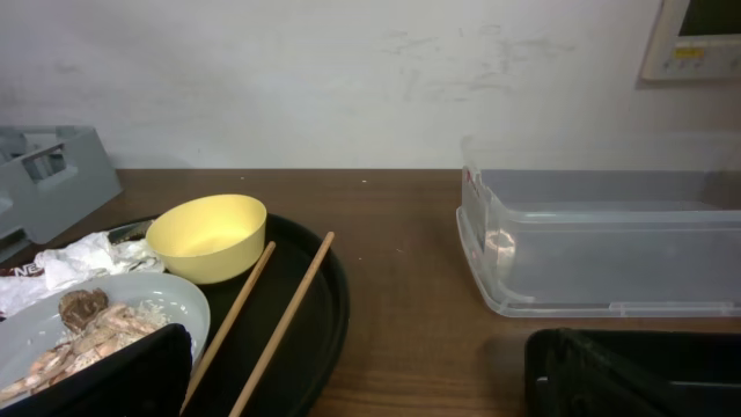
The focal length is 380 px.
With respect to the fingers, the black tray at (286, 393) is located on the left.
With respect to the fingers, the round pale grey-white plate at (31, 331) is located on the left.
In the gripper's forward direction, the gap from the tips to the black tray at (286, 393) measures 11.7 cm.
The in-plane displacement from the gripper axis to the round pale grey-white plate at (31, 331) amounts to 28.9 cm left and 15.9 cm down.
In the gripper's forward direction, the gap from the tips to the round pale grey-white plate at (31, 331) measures 17.3 cm.
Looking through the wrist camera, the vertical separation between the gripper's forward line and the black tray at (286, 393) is 16.3 cm down.
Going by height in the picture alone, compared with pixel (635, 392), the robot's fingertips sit higher.
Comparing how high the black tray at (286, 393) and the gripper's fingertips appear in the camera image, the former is lower.
